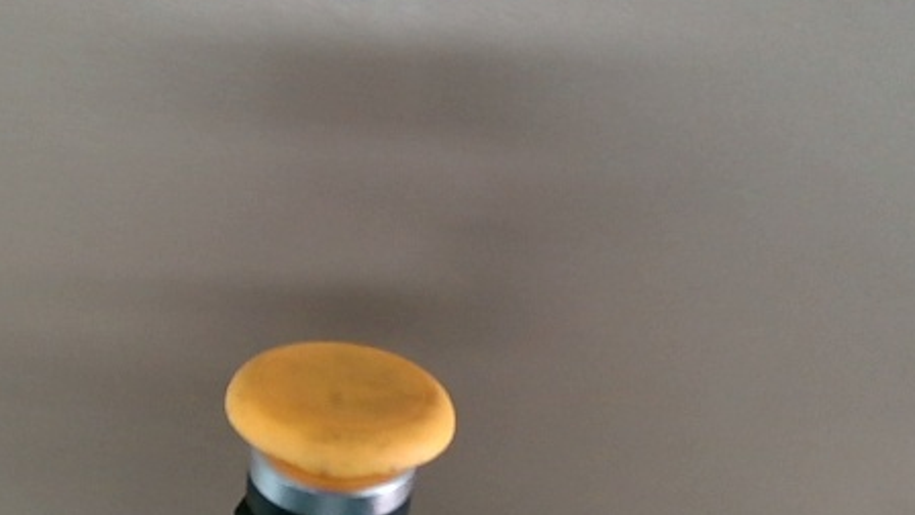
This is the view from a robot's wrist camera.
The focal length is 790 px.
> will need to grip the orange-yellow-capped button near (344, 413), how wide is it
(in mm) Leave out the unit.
39
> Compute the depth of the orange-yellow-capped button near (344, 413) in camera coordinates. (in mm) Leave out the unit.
131
